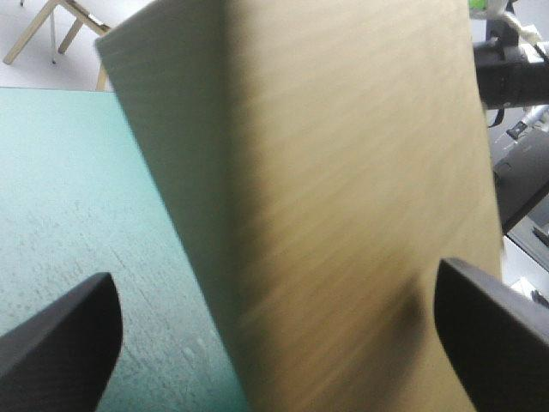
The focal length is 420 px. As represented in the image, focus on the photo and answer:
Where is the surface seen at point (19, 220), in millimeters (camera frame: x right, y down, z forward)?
(-249, 35, 425)

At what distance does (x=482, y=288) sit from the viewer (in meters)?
0.096

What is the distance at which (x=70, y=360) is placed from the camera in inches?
3.68

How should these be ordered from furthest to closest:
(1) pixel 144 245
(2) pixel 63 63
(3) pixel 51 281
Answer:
(2) pixel 63 63
(1) pixel 144 245
(3) pixel 51 281

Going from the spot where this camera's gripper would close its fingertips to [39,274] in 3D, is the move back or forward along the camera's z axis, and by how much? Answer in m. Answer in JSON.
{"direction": "forward", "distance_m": 0.275}

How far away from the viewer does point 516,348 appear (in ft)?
0.276

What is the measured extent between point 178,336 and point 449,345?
14.77 inches

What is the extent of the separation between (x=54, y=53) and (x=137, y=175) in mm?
2033

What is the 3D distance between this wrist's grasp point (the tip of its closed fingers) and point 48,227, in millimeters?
394

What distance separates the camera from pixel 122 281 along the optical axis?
0.447m

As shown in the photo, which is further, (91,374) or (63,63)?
(63,63)

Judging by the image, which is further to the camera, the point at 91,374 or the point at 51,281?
the point at 51,281

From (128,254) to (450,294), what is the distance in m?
0.426

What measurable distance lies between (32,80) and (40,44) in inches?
15.26

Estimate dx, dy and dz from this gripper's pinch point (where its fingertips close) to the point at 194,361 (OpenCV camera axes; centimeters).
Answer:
(-7.9, 14.7, 31.0)

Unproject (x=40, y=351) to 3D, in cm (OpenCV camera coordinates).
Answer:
(-4.4, 3.2, 8.3)

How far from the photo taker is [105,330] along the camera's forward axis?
110 mm

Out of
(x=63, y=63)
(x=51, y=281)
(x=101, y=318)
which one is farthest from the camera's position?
(x=63, y=63)

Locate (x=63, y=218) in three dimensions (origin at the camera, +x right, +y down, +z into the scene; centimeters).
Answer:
(-22.4, 3.6, 46.0)

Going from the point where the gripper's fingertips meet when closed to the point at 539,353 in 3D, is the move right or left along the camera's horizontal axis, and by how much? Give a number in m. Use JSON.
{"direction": "right", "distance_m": 0.047}

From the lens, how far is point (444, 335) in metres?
0.114

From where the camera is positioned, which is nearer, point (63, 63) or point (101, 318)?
point (101, 318)

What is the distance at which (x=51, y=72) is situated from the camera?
2122mm

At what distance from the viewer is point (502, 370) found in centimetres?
8.9

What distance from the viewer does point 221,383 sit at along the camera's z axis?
43.1cm

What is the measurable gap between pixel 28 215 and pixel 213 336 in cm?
23.0
